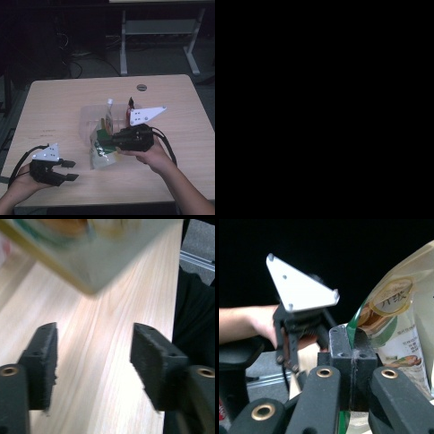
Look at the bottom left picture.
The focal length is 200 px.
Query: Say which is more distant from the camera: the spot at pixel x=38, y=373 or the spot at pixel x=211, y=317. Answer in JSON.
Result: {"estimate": "spot at pixel x=211, y=317"}
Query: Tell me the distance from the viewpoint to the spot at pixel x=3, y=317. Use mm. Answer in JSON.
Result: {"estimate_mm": 178}
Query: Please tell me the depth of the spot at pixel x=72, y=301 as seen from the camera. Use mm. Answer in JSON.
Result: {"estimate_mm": 207}
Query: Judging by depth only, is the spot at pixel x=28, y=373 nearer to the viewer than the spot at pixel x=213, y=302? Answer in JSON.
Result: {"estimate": true}
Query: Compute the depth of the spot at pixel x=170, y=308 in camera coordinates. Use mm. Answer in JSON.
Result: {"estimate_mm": 237}
